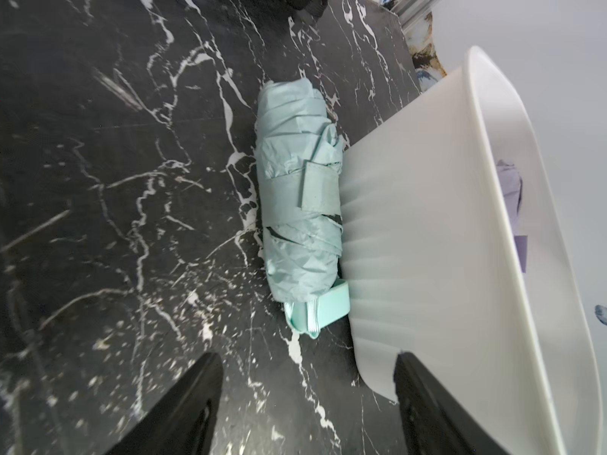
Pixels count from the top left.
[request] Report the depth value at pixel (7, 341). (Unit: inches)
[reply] 4 in
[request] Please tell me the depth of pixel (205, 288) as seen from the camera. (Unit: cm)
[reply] 16 cm
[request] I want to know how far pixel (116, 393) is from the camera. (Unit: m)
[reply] 0.13 m
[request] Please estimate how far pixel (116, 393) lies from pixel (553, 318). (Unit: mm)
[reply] 324 mm
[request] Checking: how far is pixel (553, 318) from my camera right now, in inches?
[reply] 9 in
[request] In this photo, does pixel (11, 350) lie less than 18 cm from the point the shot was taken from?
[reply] Yep
